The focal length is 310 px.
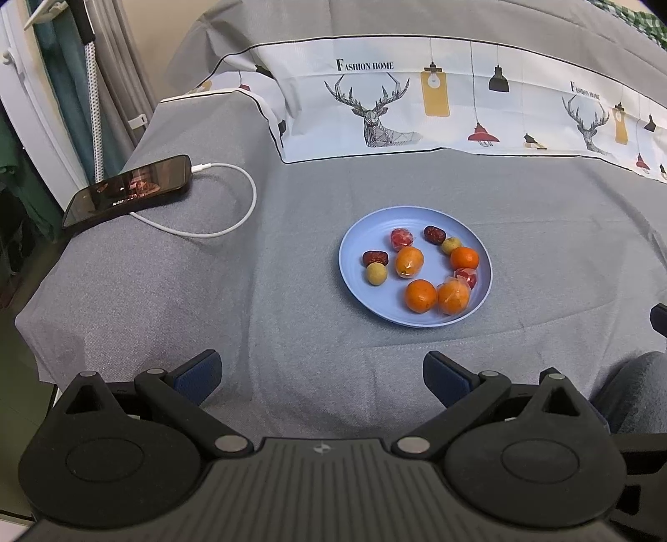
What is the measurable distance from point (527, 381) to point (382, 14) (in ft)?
2.37

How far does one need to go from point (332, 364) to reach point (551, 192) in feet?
1.69

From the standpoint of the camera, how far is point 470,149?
561mm

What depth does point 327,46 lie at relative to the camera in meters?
0.53

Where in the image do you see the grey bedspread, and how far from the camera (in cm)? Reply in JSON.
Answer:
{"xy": [292, 300], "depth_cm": 38.1}

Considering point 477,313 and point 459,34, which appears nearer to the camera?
point 477,313

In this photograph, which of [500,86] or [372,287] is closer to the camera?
[372,287]

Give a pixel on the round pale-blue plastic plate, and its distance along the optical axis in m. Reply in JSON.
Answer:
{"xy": [484, 267], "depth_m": 0.362}

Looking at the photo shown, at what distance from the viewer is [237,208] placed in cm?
34.0

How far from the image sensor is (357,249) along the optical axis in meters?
0.41

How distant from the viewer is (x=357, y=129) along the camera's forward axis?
0.61 metres

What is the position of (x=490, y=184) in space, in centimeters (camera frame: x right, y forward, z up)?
(30.0, 48.8, 17.1)

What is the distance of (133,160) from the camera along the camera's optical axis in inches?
14.28

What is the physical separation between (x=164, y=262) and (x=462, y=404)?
25.9 cm

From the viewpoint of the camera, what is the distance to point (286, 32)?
50.6cm

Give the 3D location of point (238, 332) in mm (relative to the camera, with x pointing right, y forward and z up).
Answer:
(-94, 325, -60)

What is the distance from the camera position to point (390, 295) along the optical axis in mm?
366

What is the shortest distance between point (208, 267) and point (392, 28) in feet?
2.06

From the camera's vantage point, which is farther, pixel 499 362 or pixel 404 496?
pixel 499 362

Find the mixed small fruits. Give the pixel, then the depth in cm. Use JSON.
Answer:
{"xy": [408, 262], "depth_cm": 36.4}
